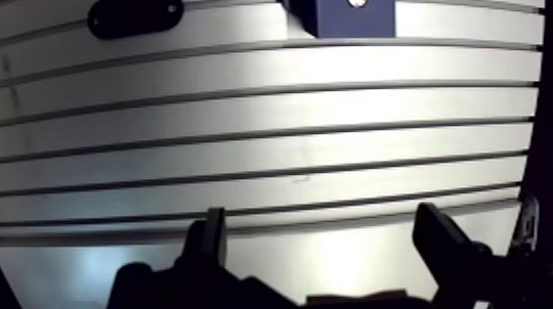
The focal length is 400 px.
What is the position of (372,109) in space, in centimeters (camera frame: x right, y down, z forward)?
(11.0, -5.1, 44.1)

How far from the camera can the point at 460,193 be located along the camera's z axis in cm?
50.0

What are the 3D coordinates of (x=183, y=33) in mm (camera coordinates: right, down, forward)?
(-95, -128, 390)

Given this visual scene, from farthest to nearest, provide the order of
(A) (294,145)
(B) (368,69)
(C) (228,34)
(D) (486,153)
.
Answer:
(D) (486,153) > (A) (294,145) > (B) (368,69) > (C) (228,34)

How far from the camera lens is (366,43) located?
0.413m

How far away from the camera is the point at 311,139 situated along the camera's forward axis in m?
0.449

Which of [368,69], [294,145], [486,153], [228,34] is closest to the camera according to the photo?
[228,34]

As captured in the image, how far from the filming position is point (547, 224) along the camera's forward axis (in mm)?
1806

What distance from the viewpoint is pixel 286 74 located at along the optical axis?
1.368 feet

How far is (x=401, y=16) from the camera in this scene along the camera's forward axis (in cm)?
39.9

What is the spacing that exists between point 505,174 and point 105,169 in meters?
0.535

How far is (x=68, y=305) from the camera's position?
513mm

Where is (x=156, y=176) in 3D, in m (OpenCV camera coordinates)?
(-0.143, 0.026, 0.452)

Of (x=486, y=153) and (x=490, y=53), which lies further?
(x=486, y=153)

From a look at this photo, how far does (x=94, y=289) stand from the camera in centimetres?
50.1

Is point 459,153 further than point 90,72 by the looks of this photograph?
Yes

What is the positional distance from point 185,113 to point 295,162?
0.452 ft

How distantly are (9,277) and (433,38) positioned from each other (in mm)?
682

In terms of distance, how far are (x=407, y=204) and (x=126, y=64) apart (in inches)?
15.18

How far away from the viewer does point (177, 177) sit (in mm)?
459

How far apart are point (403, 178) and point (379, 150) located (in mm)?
55

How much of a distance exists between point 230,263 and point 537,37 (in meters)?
0.504

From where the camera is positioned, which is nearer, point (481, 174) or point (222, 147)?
point (222, 147)
